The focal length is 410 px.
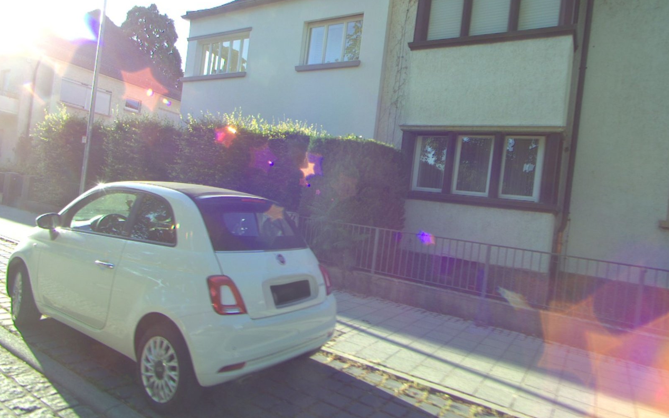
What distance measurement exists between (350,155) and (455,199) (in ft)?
7.95

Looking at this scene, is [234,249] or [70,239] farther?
[70,239]

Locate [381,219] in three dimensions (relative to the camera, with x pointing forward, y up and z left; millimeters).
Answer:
(7705, -179, -881)

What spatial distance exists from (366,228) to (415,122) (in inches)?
117

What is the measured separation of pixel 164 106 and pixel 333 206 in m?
24.6

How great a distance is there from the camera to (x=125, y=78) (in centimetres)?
2535

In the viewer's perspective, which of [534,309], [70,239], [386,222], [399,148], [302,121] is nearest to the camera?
[70,239]

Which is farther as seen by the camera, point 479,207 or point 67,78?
point 67,78

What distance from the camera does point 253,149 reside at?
978 centimetres

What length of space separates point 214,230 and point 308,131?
6.66 metres

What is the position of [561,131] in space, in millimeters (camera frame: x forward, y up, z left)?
(7267, 1334, -4047)

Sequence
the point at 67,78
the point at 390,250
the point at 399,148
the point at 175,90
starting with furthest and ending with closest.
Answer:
1. the point at 175,90
2. the point at 67,78
3. the point at 399,148
4. the point at 390,250

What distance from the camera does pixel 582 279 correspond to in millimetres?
7668

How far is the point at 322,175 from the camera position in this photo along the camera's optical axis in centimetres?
759

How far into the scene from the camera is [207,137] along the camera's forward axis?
9381 mm

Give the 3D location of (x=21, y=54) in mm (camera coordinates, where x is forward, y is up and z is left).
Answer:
(21865, 7658, 16121)

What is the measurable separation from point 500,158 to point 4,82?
26.9 metres

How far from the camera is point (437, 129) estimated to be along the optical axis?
850 centimetres

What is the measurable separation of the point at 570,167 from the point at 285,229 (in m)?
6.50

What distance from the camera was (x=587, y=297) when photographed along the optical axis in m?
7.61

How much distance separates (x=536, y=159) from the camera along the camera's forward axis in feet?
27.3

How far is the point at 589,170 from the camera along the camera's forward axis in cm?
774

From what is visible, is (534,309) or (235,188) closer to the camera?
(534,309)
